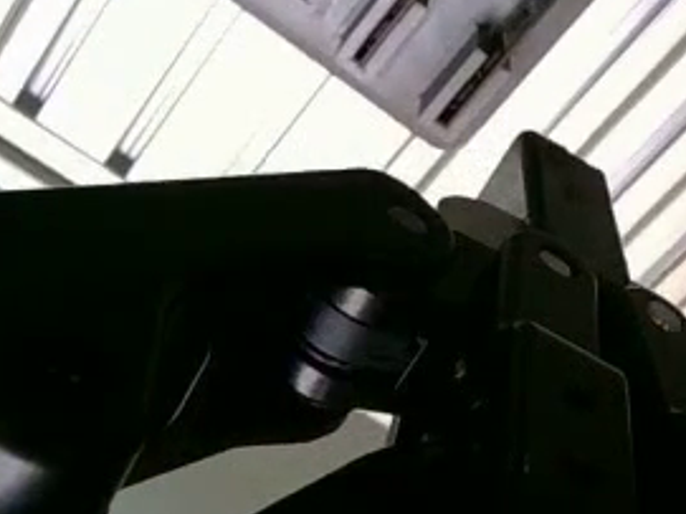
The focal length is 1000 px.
Q1. Less than 6 cm between the lens and the point at (626,421)?
A1. No.

Q2. For the point at (401,11) and the point at (568,451), how much farther from the camera is the first? No need to be exact.
A2. Something like 25 cm.

Q3. Give me the depth of the point at (378,6). No need to be exact.
A3. About 33 cm.

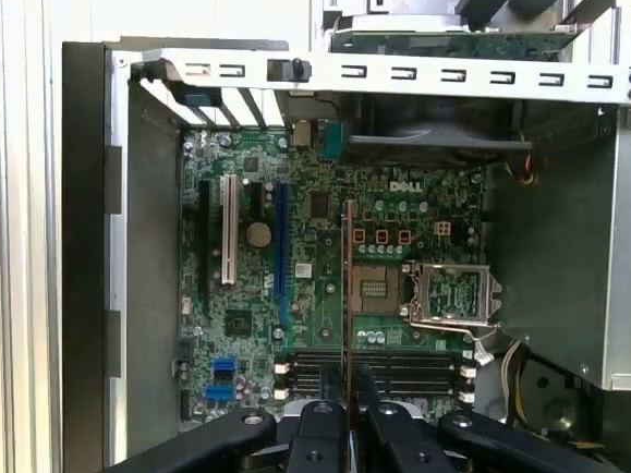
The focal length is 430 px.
Q4. Less than 35 cm between the lens and the point at (110,317)?
A4. Yes.

Q5. Give me the depth of the point at (605,234). No need to be exact.
A5. About 21 cm.

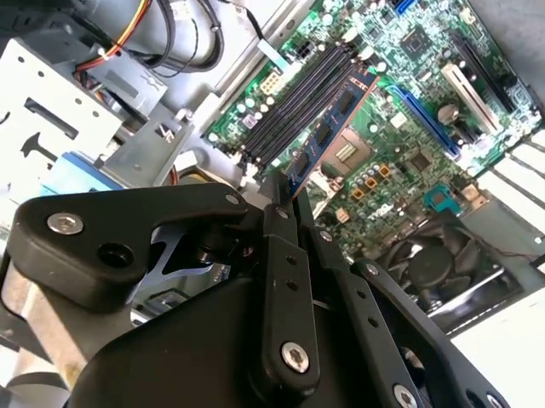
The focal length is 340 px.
Q6. Less than 20 cm between the lens and the point at (256,180)?
A6. No.

Q7. Give me the depth of the point at (102,151). No need to be exact.
A7. About 21 cm.

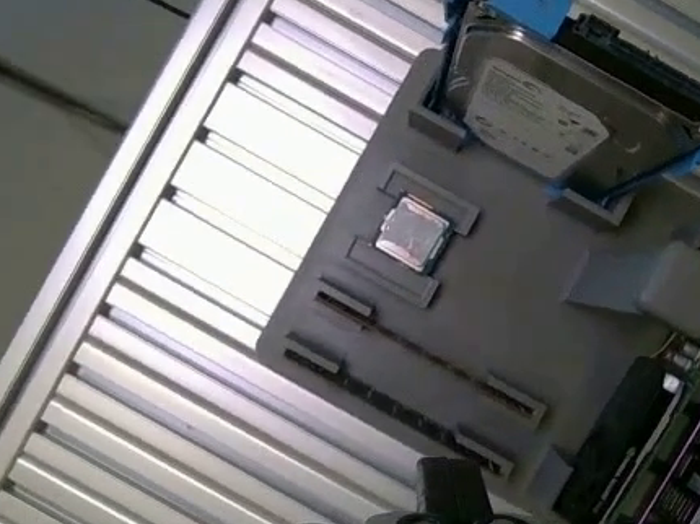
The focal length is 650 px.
Q8. Less than 20 cm between the lens and the point at (262,456)?
A8. No.

Q9. Give me the depth of the ram near (394,407). No need to be exact.
A9. About 37 cm.

